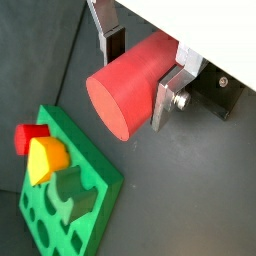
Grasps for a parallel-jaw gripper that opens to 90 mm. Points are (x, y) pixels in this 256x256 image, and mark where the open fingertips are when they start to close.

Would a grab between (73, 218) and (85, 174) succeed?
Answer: Yes

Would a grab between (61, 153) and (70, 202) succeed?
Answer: No

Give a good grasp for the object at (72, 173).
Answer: [[69, 160], [79, 223]]

